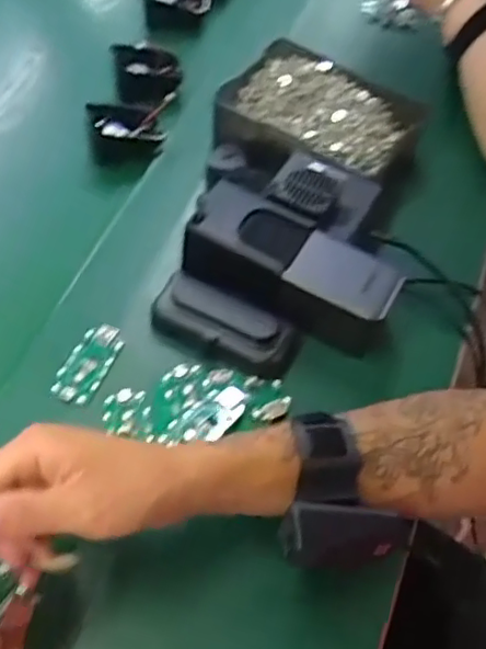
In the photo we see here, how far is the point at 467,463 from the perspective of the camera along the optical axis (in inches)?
15.54

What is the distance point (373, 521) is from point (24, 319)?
593mm

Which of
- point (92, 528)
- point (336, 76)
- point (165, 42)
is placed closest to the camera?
point (92, 528)

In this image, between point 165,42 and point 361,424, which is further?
point 165,42

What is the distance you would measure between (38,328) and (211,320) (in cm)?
43.4

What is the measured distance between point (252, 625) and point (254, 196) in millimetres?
307

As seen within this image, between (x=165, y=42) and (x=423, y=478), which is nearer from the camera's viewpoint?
(x=423, y=478)

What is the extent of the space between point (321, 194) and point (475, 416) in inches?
8.30

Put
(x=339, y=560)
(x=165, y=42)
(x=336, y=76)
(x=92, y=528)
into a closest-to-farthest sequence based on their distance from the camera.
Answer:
(x=92, y=528) < (x=339, y=560) < (x=336, y=76) < (x=165, y=42)

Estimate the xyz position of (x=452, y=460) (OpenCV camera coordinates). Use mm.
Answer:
(123, 81, 393)

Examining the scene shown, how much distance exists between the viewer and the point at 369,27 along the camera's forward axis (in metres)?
0.791

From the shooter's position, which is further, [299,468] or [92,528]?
[299,468]

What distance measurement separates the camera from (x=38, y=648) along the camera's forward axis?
1.235 feet

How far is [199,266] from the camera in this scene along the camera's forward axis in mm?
502

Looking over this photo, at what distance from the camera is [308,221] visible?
50.7 centimetres

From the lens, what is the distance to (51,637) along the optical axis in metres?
0.379

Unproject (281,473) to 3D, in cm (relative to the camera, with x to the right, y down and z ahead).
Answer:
(2.2, 8.5, 37.1)

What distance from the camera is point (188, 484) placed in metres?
0.347

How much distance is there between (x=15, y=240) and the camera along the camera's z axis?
778mm

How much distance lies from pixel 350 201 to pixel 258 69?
18.1 centimetres

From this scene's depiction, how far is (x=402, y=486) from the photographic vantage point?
1.281 feet

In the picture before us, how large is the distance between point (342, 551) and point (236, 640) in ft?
0.306

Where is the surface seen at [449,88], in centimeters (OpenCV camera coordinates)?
(18.8, -21.4, 65.8)
